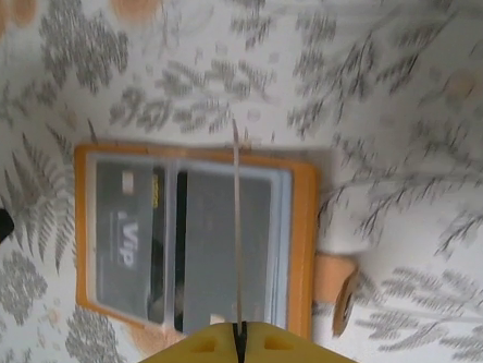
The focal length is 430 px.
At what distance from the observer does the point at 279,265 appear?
0.186 metres

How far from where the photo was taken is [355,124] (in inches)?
6.96

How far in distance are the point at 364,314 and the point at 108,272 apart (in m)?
0.147

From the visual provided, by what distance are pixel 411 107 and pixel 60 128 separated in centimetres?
21.7

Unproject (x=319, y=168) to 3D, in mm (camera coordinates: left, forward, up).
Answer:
(-34, 187, 6)

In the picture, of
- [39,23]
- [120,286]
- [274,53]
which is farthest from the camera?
[39,23]

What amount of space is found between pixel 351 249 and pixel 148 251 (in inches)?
4.23

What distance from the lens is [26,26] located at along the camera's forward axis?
0.286 m

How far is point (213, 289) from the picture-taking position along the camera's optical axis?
0.206m

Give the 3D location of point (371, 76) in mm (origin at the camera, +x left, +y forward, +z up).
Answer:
(-52, 172, 42)

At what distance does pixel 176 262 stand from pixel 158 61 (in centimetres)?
10.8

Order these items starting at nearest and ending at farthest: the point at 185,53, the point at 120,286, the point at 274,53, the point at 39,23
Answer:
the point at 274,53
the point at 185,53
the point at 120,286
the point at 39,23

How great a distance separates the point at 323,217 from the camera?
7.40 inches

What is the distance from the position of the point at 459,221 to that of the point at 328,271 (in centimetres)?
5.6

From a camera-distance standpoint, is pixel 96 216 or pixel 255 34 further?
pixel 96 216

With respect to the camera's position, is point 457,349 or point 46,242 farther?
point 46,242

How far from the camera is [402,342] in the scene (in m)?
0.175

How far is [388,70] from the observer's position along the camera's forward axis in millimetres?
168

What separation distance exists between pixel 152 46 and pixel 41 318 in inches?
8.49

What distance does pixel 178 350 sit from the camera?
0.077 meters

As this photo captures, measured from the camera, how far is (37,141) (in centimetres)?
29.2

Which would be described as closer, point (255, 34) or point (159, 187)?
point (255, 34)

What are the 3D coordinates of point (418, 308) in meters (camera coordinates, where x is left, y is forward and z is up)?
(-0.071, 0.171, -0.051)
